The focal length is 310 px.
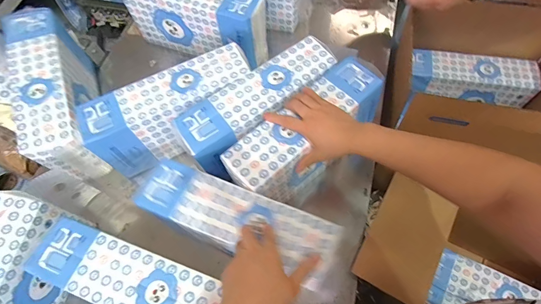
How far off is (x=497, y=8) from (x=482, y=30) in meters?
0.09

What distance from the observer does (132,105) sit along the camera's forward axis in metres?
0.58

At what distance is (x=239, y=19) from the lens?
0.67 metres

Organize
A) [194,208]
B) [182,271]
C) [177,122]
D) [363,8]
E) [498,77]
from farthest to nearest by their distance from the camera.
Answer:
[363,8]
[498,77]
[177,122]
[194,208]
[182,271]

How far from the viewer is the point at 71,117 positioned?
580 millimetres

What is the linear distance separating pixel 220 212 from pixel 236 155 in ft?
0.32

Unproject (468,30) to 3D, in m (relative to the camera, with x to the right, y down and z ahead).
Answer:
(0.495, -0.303, 0.764)

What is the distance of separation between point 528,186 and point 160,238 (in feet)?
1.93

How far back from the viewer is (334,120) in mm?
488

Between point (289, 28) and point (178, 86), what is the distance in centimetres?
38.5

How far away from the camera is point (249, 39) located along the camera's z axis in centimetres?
71.6

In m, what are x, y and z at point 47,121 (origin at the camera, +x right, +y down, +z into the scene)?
(-0.390, -0.053, 0.573)

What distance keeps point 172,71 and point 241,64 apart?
0.433 feet

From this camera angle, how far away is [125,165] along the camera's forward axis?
64.6cm

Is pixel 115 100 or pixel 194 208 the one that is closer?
pixel 194 208

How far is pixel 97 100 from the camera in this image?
0.60 meters

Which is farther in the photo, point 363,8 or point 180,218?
point 363,8

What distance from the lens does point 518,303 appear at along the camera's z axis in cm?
24.6

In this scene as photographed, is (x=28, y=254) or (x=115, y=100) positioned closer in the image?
(x=28, y=254)

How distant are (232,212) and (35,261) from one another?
0.951ft

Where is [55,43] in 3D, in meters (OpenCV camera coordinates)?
(-0.415, -0.209, 0.641)

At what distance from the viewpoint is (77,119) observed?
583 mm

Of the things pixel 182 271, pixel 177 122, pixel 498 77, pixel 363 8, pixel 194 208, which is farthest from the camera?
pixel 363 8
